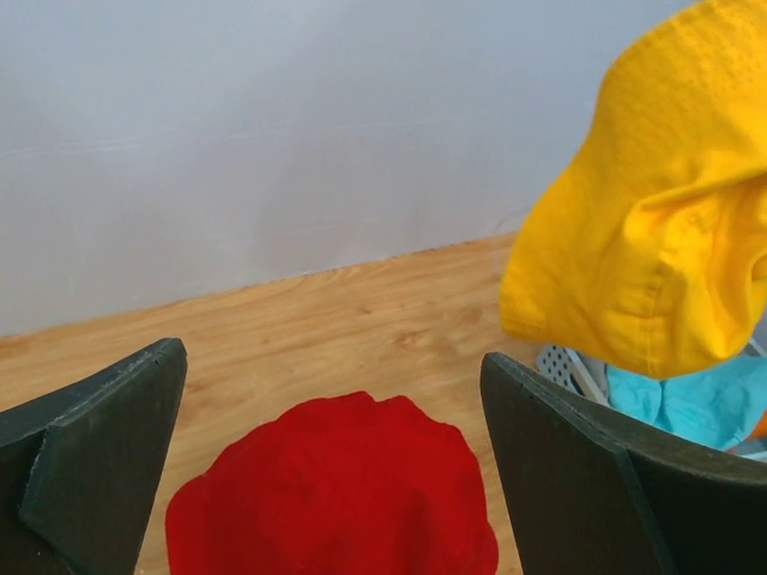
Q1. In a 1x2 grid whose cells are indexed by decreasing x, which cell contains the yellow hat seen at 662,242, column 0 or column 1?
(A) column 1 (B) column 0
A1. B

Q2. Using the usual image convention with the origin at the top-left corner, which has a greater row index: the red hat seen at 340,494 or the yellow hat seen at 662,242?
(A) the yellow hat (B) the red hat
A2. B

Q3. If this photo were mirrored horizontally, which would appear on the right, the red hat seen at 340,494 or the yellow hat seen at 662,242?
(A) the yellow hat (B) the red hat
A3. B

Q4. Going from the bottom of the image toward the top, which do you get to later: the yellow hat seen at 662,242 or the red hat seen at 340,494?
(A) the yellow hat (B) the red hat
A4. A

